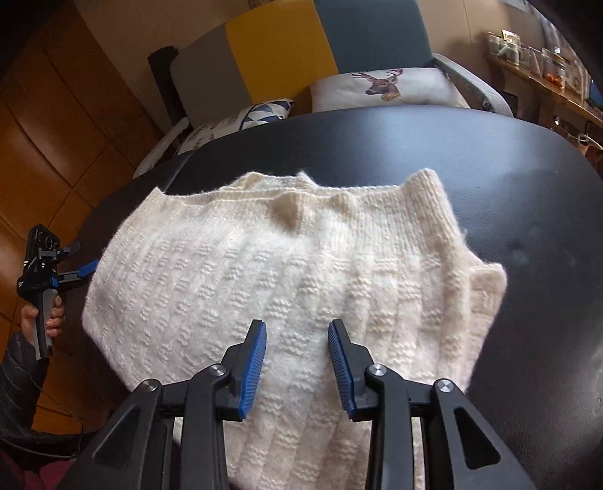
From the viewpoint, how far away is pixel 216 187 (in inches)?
13.89

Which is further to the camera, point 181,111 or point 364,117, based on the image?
point 181,111

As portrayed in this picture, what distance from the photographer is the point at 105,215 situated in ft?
1.940

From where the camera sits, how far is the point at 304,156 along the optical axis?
0.314 metres

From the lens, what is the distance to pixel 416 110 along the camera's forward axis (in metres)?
0.299

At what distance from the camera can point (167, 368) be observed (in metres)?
0.150

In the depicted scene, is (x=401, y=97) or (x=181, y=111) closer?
(x=401, y=97)

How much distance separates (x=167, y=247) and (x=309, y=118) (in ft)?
1.115

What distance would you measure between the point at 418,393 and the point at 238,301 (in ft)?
0.446

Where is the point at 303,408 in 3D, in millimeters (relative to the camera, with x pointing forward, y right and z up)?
(116, 4, -83)

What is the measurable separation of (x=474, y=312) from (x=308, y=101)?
93.6 cm

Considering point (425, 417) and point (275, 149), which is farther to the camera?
point (275, 149)

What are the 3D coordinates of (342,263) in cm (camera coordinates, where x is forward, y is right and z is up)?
(15.9, 3.2, 0.0)

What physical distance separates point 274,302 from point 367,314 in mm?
64

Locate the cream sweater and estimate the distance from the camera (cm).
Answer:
(286, 264), 17.4 cm

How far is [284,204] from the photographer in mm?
214

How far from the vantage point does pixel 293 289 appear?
0.161 metres

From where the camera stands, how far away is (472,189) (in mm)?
194
